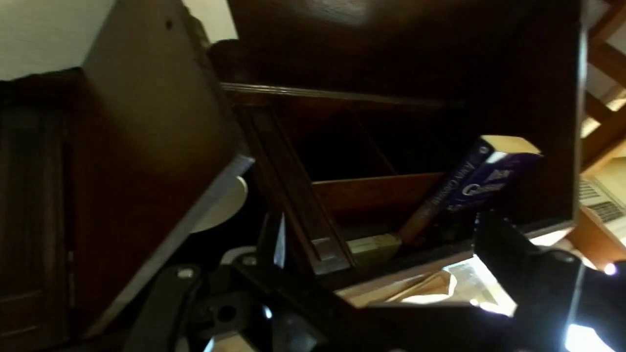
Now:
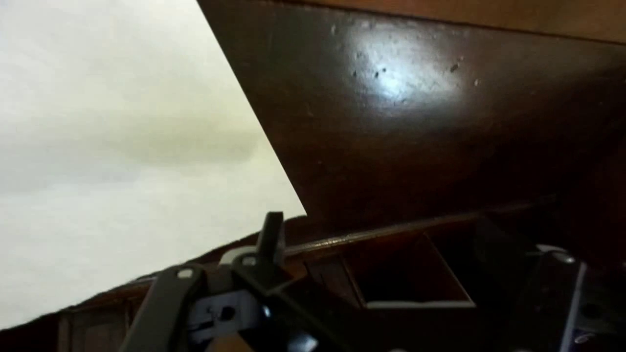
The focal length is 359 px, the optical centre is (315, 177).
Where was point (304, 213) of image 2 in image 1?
[235, 37]
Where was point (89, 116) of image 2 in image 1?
out of view
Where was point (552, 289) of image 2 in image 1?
on the gripper
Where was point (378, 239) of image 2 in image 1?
[306, 100]
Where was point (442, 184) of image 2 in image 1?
[362, 45]
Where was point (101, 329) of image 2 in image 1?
[34, 111]
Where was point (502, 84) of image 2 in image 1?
out of view
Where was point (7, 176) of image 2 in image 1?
out of view
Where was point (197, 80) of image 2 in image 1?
out of view
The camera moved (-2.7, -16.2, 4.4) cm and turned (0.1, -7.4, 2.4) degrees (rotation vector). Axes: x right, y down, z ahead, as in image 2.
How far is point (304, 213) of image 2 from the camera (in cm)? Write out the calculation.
Same point in image 1: (235, 37)
Lens distortion: small
Corrected for the turn = (235, 37) rotated by (-0.1, 7.4, -2.4) degrees = (277, 43)
Parallax in y = 43 - 213 = -170 px
Pixels from centre = 43 - 177 = -134 px
Depth = (focal length × move down - pixels from centre × move ahead) / parallax = (359 × (-16.2) - (-134) × 4.4) / (-170) = (-5815.8 - (-589.6)) / (-170) = -5226.2 / (-170) = 30.7 cm
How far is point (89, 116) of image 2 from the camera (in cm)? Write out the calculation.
Same point in image 1: out of view, so can't triangulate
Depth ≈ 17.2 cm
